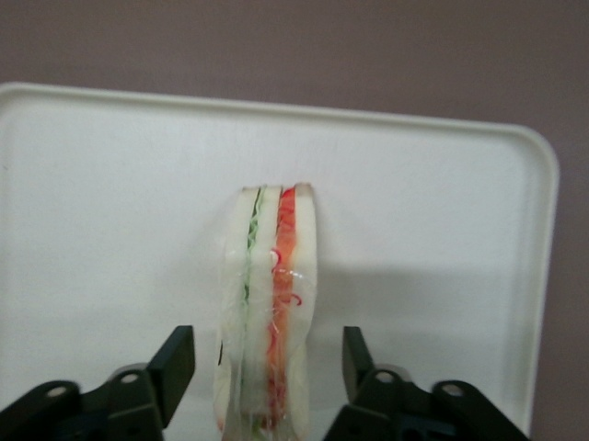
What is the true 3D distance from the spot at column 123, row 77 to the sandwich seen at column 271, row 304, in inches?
approximately 6.9 in

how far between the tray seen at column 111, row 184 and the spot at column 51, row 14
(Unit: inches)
approximately 4.5 in

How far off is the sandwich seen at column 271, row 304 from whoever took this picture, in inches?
approximately 6.8 in

